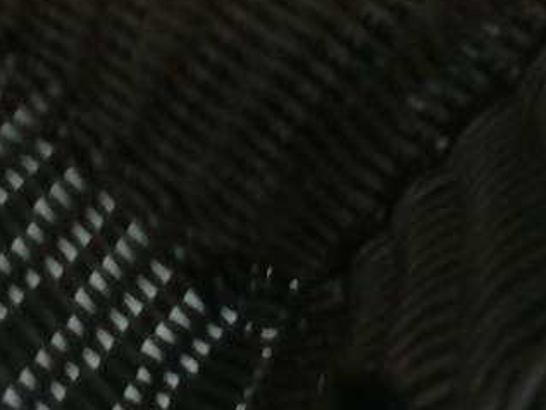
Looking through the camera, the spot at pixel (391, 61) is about 0.240 m away.
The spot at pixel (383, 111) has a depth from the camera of 0.244 m.
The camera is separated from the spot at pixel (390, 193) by 0.249 m.
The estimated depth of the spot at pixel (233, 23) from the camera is 0.251 m.
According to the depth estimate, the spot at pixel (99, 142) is 0.276 m from the camera.
